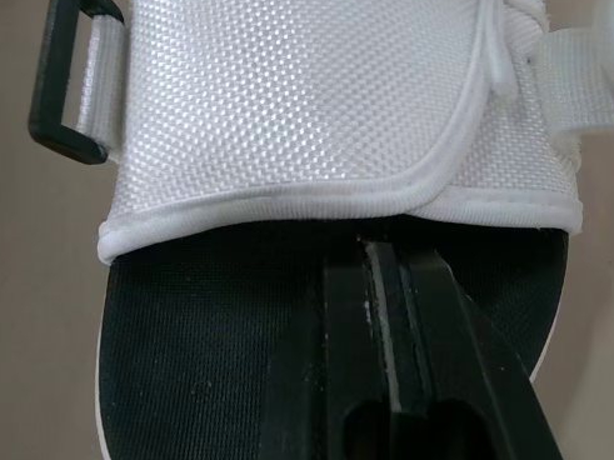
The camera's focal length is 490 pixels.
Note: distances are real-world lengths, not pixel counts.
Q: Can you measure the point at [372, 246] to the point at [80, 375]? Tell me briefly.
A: Roughly 3in.
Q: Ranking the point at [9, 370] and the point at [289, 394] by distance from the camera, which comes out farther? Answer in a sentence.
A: The farther one is the point at [9, 370].
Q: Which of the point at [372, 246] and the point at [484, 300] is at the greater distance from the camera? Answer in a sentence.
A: The point at [484, 300] sits farther back.
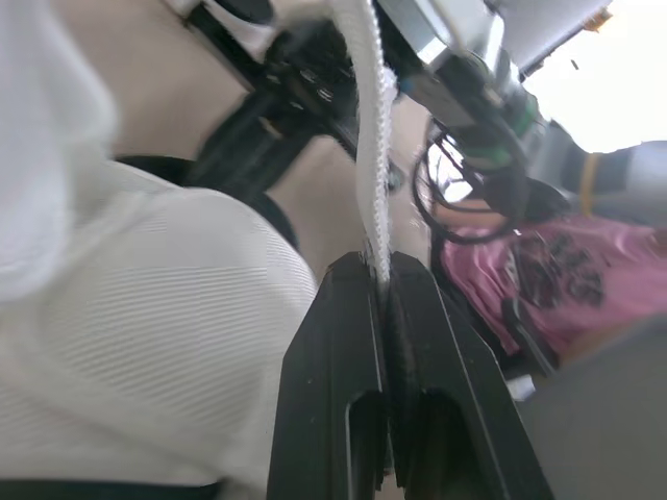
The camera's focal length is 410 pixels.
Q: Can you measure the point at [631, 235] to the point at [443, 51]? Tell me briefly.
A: Roughly 38in.
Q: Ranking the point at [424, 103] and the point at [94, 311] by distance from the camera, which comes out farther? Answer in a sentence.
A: The farther one is the point at [424, 103].
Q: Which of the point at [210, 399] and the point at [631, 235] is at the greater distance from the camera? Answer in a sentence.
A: The point at [631, 235] sits farther back.
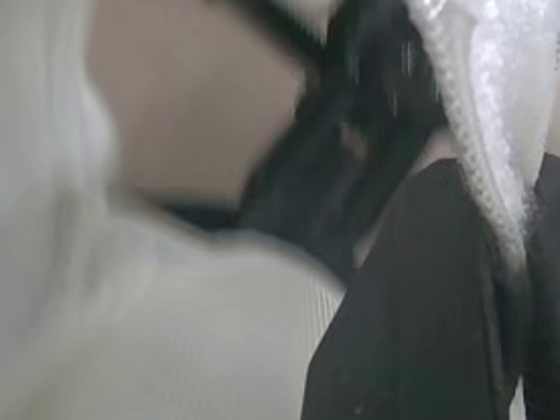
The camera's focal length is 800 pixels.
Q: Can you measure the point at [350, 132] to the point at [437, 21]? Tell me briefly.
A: Roughly 6in.
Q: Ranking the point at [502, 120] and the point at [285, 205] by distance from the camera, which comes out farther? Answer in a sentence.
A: The farther one is the point at [285, 205].
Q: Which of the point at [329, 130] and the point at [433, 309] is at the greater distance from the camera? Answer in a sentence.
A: The point at [329, 130] sits farther back.
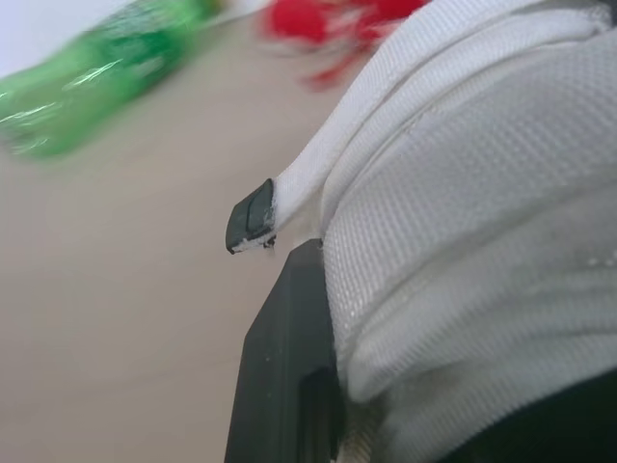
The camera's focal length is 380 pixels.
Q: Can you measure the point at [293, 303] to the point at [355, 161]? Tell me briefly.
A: Roughly 1in.
